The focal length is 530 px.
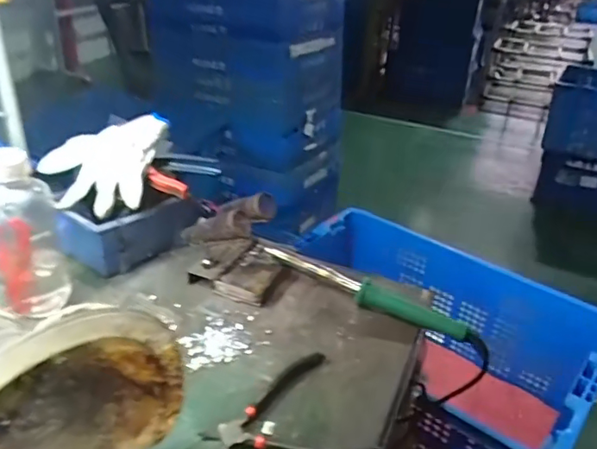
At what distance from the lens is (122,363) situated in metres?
0.41

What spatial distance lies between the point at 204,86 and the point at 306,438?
141.8 centimetres

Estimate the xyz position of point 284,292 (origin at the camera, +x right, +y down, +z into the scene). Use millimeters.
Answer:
(-18, 84, 662)

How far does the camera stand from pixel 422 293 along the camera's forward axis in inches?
26.10

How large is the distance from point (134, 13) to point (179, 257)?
5.113ft

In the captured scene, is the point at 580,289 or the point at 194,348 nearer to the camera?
the point at 194,348

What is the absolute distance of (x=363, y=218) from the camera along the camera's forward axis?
4.001ft

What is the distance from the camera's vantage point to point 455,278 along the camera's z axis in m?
1.15

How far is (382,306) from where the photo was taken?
2.050 ft

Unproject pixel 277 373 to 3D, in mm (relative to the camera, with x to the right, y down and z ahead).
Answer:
(-22, 152, 545)

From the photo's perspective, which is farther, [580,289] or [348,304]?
[580,289]

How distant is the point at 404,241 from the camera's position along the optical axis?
47.00 inches

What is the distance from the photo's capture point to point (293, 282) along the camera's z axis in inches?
26.26

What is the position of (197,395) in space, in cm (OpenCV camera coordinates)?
(-9.7, 16.3, 51.2)

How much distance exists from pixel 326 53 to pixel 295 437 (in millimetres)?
1509

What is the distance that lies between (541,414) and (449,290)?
12.14 inches

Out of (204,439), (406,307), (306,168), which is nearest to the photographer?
(204,439)

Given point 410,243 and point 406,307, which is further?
point 410,243

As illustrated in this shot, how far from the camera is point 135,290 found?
0.65m

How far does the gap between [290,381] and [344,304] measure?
0.14 meters

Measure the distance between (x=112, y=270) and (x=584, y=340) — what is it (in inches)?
37.28

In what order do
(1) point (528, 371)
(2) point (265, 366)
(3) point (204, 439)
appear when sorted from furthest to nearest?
1. (1) point (528, 371)
2. (2) point (265, 366)
3. (3) point (204, 439)

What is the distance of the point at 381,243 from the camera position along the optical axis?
1.20 metres
